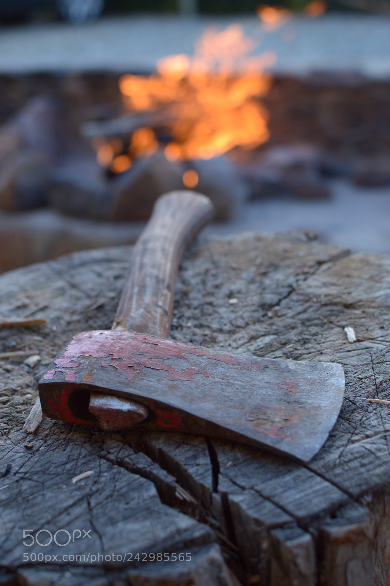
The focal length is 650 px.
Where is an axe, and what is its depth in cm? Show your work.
Location: (181, 369)
Edge pixels: (83, 332), (327, 432)
Apparent size = sqrt((327 - 83)^2 + (432 - 332)^2) = 264 px
Real size: about 13.5 cm
Depth = focal length * real size / apparent size = 650 * 13.5 / 264 = 33.2 cm
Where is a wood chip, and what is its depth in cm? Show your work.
Location: (33, 418)
Edge pixels: (28, 433), (39, 397)
Apparent size = sqrt((39 - 28)^2 + (433 - 397)^2) = 38 px
Real size: about 2.0 cm
Depth = focal length * real size / apparent size = 650 * 2.0 / 38 = 34.2 cm
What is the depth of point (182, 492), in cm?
30.4
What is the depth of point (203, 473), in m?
0.306
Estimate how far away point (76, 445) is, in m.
0.333
